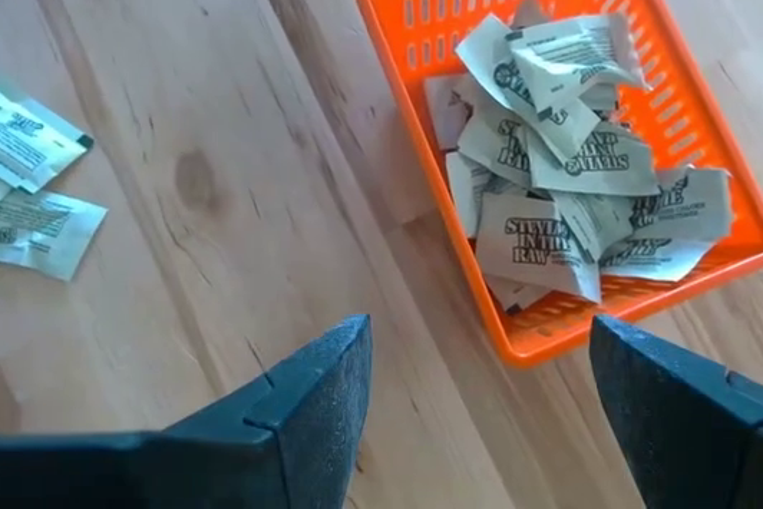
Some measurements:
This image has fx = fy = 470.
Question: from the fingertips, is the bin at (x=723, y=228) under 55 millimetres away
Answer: No

